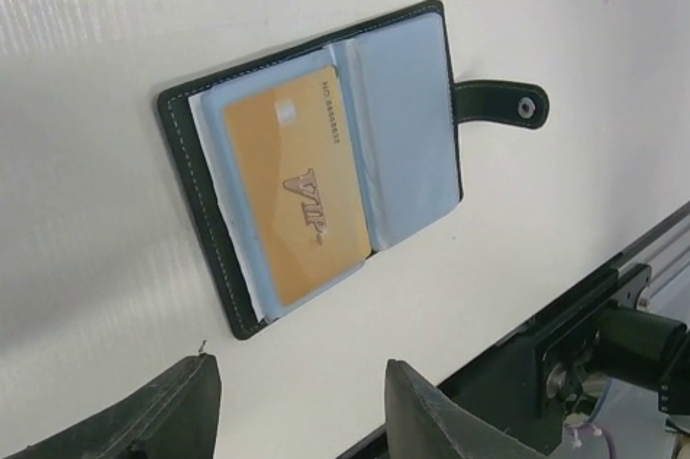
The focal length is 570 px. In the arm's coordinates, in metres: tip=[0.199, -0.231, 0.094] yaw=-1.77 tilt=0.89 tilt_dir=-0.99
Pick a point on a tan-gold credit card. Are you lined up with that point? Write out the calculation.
Tan-gold credit card: at (289, 131)
Where the gripper would land if it went straight down: (156, 293)
Offset right in the image ≈ 0.055 m
Offset up in the image ≈ 0.058 m
Image right, in the arm's axes = (cos(yaw), sin(yaw)) = (cos(-1.77), sin(-1.77)) = (-0.198, -0.980)
Image up, in the arm's axes = (-sin(yaw), cos(yaw)) = (0.980, -0.198)
Move = offset right × image right + offset up × image up = 0.055 × (-0.198, -0.980) + 0.058 × (0.980, -0.198) = (0.046, -0.065) m
Target = tip + move = (0.199, -0.231) + (0.046, -0.065) = (0.245, -0.296) m
Length of the move = √(0.046² + (-0.065)²) = 0.080 m
Lined up (within 0.02 m)? 0.080 ≥ 0.02, so no
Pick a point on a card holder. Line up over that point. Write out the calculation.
Card holder: at (315, 152)
Where the gripper would land if it went straight down: (156, 293)
Offset right in the image ≈ 0.068 m
Offset up in the image ≈ 0.049 m
Image right, in the arm's axes = (cos(yaw), sin(yaw)) = (cos(-1.77), sin(-1.77)) = (-0.198, -0.980)
Image up, in the arm's axes = (-sin(yaw), cos(yaw)) = (0.980, -0.198)
Move = offset right × image right + offset up × image up = 0.068 × (-0.198, -0.980) + 0.049 × (0.980, -0.198) = (0.035, -0.076) m
Target = tip + move = (0.199, -0.231) + (0.035, -0.076) = (0.234, -0.307) m
Length of the move = √(0.035² + (-0.076)²) = 0.084 m
Lined up already (within 0.02 m)? 0.084 ≥ 0.02, so no
